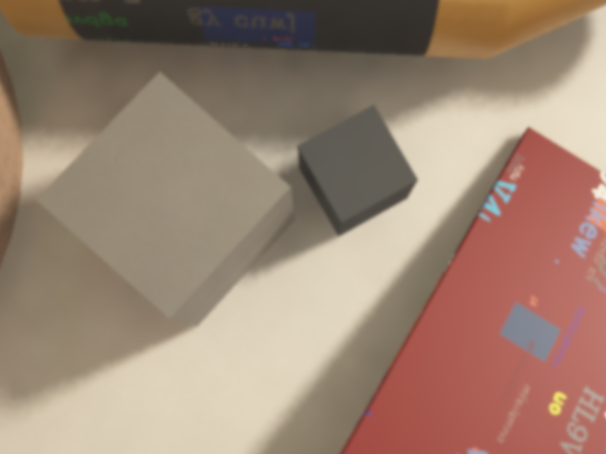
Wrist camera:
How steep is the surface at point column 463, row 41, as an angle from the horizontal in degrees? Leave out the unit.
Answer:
84
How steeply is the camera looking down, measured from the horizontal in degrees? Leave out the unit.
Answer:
80
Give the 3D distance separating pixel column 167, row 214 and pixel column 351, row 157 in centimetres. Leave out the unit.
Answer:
5.2
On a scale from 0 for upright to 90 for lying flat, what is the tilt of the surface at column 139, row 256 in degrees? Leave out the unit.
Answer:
90
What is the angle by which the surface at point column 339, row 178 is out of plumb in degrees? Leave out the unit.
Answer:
90
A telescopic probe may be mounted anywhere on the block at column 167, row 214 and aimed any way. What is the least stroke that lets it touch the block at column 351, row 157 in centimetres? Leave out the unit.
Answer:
0.9
